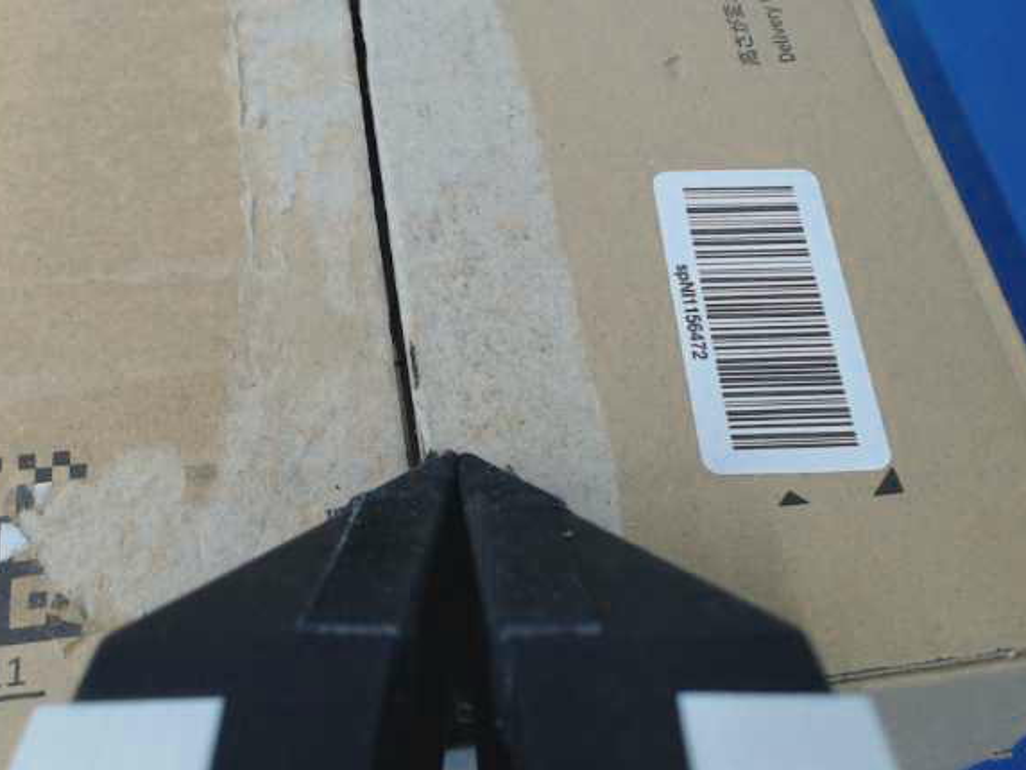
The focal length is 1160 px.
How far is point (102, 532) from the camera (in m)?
0.162
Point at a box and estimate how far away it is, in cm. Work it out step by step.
Position in the image: (532, 117)
Opposite edges: (417, 425), (1021, 347)
Size in pixels = sqrt((1021 - 417)^2 + (425 - 347)^2) = 609 px
Actual size: about 9.6 cm
Distance = focal length * actual size / size in pixels = 1160 * 9.6 / 609 = 18.3 cm
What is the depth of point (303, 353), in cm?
17.8
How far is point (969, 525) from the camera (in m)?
0.167
